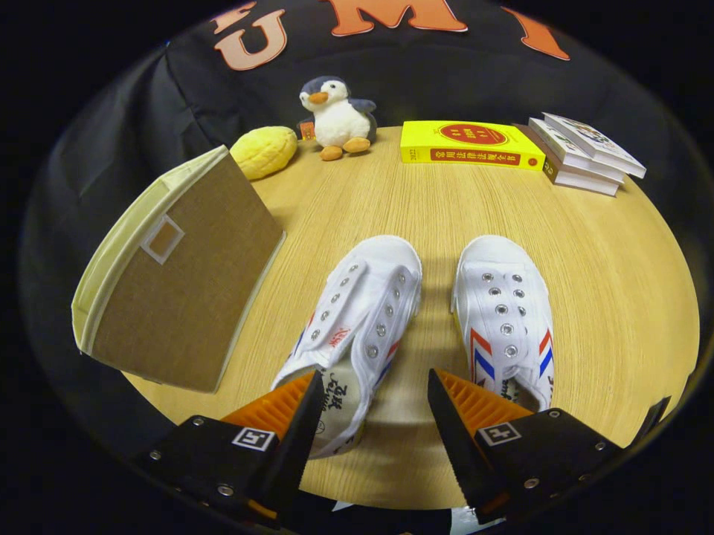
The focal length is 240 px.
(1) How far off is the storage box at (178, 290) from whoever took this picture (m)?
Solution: 0.181
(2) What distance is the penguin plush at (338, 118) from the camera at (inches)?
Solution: 15.4
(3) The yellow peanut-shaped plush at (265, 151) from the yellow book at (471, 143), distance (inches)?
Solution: 15.4
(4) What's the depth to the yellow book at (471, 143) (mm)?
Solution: 334
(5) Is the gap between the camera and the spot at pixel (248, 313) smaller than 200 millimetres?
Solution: No.
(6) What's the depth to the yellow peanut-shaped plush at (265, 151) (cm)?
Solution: 42.4
